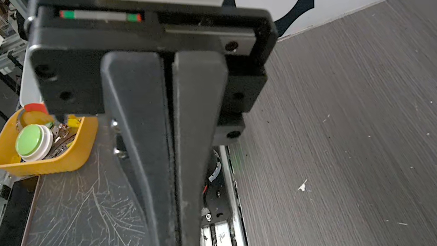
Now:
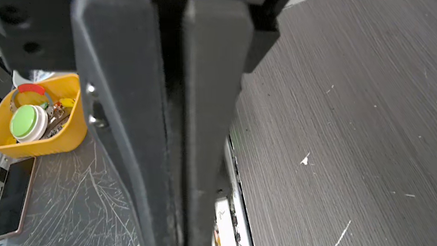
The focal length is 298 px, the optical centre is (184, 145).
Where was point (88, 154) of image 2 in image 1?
[92, 174]
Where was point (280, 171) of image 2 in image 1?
[278, 196]
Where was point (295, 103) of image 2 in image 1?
[294, 130]
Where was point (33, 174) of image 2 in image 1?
[36, 193]
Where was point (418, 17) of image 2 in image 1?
[408, 53]
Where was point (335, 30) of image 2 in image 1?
[331, 61]
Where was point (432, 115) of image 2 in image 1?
[423, 147]
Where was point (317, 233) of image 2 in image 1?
out of view
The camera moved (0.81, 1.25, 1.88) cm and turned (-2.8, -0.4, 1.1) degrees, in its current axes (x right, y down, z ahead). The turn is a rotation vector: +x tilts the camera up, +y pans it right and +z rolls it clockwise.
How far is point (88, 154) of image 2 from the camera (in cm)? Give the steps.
Match in image 1: (92, 174)
Lens distortion: small
Without the rotation = (92, 174) rotated by (2.8, 0.4, -1.1) degrees = (95, 161)
Parallax in x = 95 - 88 = 7 px, too small to triangulate
Depth by eye: about 60.7 cm
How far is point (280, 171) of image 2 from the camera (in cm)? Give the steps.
Match in image 1: (278, 196)
Lens distortion: small
Without the rotation = (278, 196) rotated by (2.8, 0.4, -1.1) degrees = (280, 179)
Parallax in y = 179 - 171 = 8 px, too small to triangulate
Depth by eye: about 44.4 cm
